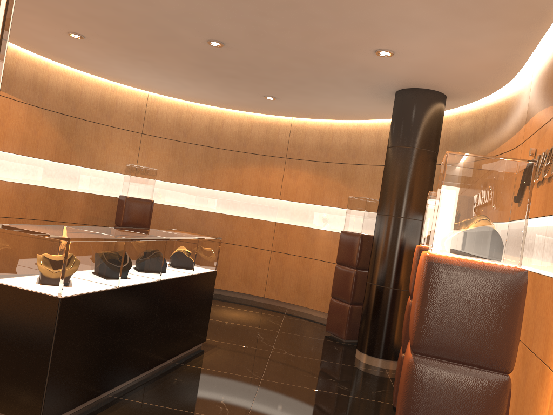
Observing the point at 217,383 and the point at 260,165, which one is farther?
the point at 260,165

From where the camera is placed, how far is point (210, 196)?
8.62 metres

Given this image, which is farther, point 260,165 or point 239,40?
point 260,165

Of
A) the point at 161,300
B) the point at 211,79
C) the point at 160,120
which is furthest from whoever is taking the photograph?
the point at 160,120

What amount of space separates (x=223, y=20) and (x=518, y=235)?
3.41m

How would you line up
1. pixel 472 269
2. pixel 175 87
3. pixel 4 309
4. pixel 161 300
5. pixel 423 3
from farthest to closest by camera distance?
pixel 175 87, pixel 161 300, pixel 423 3, pixel 4 309, pixel 472 269

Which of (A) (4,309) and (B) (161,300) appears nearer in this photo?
(A) (4,309)

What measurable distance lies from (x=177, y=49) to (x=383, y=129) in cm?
352

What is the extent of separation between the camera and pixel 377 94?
6.17 meters

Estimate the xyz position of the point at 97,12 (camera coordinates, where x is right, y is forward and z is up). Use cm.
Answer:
(-181, 484, 197)

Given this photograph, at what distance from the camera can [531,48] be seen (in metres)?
4.10

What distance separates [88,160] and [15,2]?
3.16 m

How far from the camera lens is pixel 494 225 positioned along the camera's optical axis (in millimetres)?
2248

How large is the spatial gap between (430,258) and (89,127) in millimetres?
6793

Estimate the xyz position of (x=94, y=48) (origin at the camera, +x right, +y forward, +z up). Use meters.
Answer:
(-2.33, 6.14, 2.03)

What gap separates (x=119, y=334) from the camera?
3.66m

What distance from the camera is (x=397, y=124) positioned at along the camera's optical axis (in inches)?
228

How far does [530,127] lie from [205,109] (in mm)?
5678

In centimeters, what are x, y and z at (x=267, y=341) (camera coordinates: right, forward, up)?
(-11, 595, -167)

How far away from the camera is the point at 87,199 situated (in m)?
7.82

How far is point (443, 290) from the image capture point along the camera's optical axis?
2.25 metres

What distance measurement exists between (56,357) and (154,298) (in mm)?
1154

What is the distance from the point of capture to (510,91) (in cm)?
519
